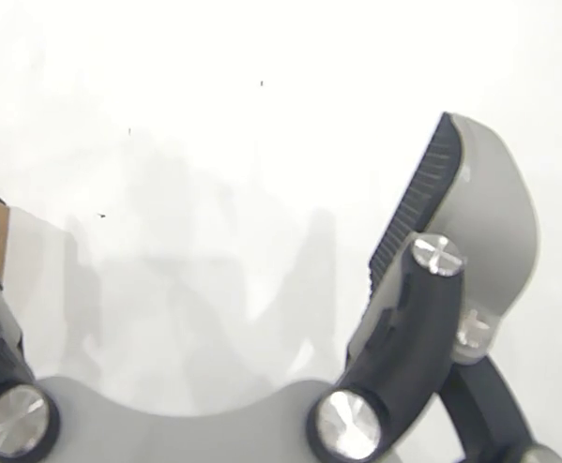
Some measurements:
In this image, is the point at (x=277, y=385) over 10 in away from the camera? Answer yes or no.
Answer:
no
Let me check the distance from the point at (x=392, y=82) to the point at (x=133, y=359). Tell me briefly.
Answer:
roughly 7.6 in
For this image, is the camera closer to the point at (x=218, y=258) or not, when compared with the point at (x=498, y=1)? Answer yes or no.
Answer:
yes
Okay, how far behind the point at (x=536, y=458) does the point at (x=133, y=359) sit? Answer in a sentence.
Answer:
Depth difference is 4.8 in.
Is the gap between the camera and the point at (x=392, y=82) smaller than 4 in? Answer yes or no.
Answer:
no
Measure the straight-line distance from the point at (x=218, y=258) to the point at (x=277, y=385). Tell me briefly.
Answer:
Around 2.2 in, point to point.
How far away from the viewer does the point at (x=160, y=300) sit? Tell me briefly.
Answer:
Somewhere near 8.3 in.
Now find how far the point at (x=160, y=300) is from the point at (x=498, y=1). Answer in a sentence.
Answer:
I get 10.3 in.
